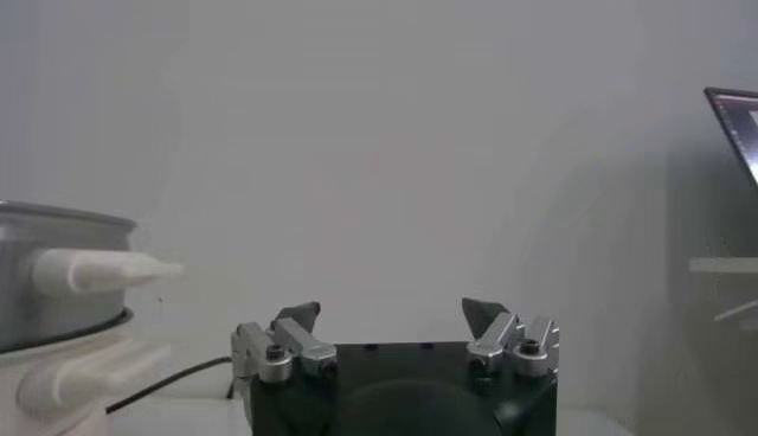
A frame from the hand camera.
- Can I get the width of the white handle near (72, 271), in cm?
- Approximately 2.3 cm.
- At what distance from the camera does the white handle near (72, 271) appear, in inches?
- About 8.0 in from the camera.
